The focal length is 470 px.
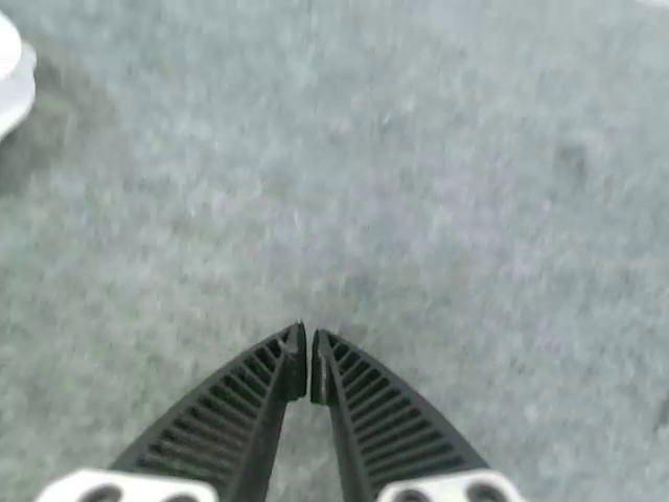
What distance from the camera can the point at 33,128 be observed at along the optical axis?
20.6cm

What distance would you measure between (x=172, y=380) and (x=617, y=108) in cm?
34.5

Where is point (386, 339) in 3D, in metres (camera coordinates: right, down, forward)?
(0.019, 0.041, 0.218)

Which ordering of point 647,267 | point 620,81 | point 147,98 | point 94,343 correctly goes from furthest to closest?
1. point 620,81
2. point 647,267
3. point 147,98
4. point 94,343

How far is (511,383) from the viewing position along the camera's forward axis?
0.750 ft

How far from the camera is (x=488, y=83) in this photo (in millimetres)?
312

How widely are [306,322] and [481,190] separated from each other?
13.3cm

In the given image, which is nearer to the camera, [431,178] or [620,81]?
[431,178]

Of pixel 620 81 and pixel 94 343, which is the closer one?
pixel 94 343

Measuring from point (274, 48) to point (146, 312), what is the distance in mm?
163

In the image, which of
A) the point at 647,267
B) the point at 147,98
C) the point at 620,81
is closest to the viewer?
the point at 147,98

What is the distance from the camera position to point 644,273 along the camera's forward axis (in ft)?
0.94

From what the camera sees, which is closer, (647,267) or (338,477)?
(338,477)

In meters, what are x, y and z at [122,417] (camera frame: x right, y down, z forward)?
(-0.081, 0.061, 0.174)

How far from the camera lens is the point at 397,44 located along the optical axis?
0.981 feet

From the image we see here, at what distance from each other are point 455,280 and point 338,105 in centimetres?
11.6

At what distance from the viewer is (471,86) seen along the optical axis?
30.5 centimetres

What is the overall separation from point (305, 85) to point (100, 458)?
20.1 centimetres

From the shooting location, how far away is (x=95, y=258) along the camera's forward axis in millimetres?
193

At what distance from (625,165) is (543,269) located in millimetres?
119

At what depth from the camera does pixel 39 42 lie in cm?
22.3

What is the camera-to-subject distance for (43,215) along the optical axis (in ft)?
0.63

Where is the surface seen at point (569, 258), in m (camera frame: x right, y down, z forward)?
(0.129, 0.004, 0.272)
